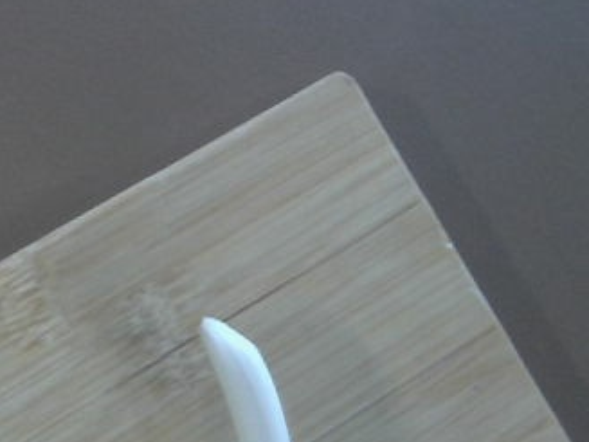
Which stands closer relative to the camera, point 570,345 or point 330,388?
point 330,388

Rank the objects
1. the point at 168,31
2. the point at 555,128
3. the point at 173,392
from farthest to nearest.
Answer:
1. the point at 555,128
2. the point at 168,31
3. the point at 173,392

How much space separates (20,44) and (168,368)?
0.295 feet

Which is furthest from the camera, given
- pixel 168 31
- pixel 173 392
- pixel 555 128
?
pixel 555 128

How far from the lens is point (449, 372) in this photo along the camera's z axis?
0.205 meters

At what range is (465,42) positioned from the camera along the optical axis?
9.10 inches

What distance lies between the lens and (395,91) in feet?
0.741

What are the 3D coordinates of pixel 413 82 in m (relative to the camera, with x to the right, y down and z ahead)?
(0.032, -0.038, 0.227)

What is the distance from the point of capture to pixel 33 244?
0.188m

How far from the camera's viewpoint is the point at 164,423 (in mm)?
189

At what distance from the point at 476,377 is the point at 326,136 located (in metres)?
0.067

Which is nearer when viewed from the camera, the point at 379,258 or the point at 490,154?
the point at 379,258

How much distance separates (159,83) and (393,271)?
0.248ft

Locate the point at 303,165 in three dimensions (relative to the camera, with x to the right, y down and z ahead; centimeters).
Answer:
(0.2, -1.3, 20.2)

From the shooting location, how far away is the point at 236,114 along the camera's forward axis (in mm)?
217

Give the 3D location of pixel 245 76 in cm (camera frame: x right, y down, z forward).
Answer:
(-1.3, -3.8, 21.8)

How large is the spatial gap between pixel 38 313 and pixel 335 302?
0.223 ft

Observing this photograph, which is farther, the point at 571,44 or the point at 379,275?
the point at 571,44

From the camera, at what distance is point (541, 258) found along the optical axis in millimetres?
232

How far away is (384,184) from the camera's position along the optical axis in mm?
205

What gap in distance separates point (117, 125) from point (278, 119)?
0.042 m

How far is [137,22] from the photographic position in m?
0.213

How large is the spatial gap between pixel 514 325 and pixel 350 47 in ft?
0.279
